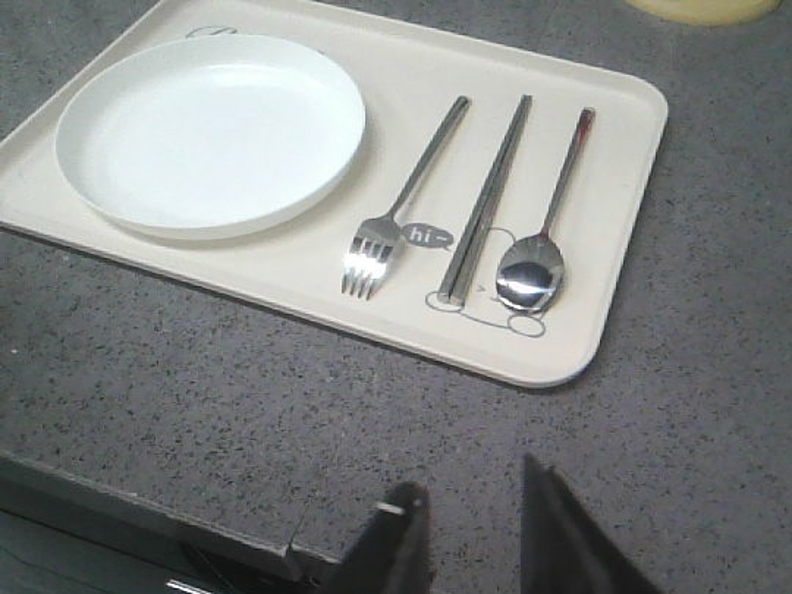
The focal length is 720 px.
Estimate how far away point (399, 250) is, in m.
0.414
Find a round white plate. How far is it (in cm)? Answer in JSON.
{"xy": [207, 138], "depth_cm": 45.9}
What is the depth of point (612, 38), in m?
0.548
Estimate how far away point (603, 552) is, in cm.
8.8
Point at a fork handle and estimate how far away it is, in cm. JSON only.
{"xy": [461, 103], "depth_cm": 48.8}
